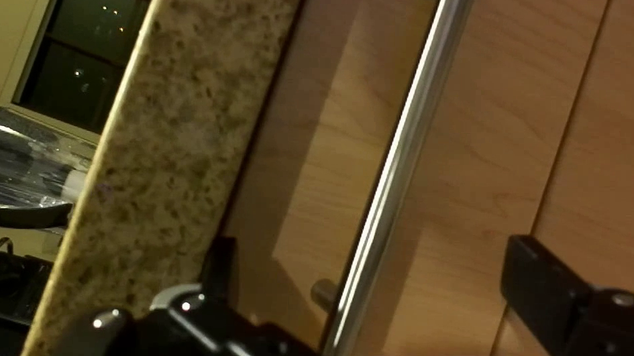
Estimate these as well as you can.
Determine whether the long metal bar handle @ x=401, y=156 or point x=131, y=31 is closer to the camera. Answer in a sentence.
The long metal bar handle @ x=401, y=156 is in front.

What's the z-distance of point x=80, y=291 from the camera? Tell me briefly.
About 0.13m from the camera.

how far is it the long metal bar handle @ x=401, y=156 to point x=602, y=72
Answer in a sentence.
It's about 0.12m.

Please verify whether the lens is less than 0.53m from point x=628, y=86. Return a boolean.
true

